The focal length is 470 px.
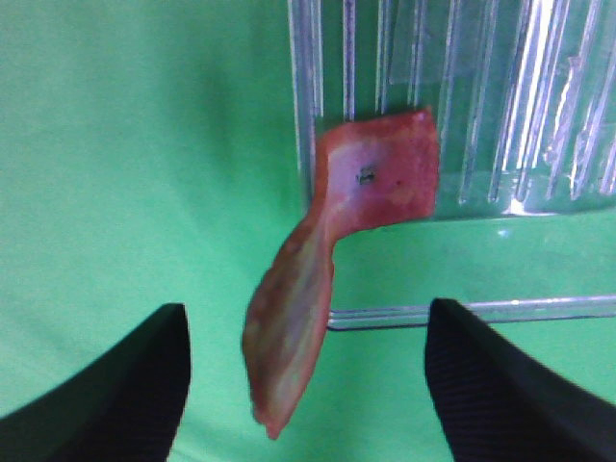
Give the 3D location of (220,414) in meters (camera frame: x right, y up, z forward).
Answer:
(-0.043, -0.103, 0.242)

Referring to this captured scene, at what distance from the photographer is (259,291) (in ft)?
0.316

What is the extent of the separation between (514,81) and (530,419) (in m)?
0.123

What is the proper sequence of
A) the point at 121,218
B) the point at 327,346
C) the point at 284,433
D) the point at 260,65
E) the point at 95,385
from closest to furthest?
the point at 95,385
the point at 260,65
the point at 121,218
the point at 327,346
the point at 284,433

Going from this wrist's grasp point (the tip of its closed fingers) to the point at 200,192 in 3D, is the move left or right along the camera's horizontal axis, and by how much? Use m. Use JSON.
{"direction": "left", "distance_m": 0.040}

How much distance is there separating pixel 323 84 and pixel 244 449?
20.0 cm

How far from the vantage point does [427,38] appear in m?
0.153

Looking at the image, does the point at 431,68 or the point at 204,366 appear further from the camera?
the point at 204,366

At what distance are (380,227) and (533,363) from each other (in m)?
0.104

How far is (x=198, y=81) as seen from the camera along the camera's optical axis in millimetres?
158

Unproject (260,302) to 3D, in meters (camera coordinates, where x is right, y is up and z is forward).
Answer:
(-0.009, -0.018, 0.095)

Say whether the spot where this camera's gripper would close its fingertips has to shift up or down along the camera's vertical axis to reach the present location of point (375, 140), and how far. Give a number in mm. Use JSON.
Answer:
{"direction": "up", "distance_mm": 56}

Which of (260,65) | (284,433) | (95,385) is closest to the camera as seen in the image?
(95,385)

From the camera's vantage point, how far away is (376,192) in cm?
17.6

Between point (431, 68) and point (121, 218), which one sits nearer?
point (431, 68)

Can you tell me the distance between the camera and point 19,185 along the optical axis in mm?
174

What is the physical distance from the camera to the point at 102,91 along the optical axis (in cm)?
15.9

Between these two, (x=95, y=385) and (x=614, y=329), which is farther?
(x=614, y=329)

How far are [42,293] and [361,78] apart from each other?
0.155m

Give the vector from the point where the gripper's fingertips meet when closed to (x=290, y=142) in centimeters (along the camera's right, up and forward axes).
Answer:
(-0.6, 5.6, 4.9)

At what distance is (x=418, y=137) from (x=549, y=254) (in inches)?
3.26

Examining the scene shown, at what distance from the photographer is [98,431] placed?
0.231ft

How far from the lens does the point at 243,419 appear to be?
245 mm

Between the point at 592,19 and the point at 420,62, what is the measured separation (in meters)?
0.055

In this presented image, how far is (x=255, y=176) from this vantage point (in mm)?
176

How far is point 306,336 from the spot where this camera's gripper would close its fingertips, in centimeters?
0.4

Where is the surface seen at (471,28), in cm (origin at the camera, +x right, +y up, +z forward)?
(5.2, 5.8, 15.2)
